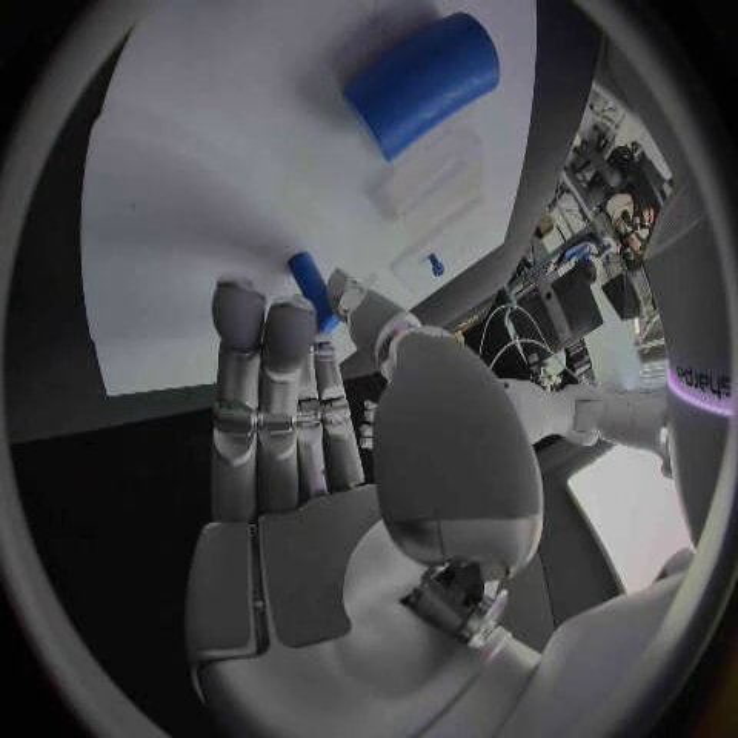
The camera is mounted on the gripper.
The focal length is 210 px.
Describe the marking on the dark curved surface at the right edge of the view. It has pale lettering that appears upside down, next to a glowing purple strip.
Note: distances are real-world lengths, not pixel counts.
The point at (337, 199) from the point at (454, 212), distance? Approx. 11.8 cm.
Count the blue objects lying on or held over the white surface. There are three blue objects.
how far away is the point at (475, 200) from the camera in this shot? Approx. 15.5 cm.
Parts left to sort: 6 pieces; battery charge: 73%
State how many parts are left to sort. There are 6 pieces left to sort.
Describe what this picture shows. A grey robotic hand reaches toward a white surface holding several blue objects, with a cluttered workspace full of equipment and cables in the background.
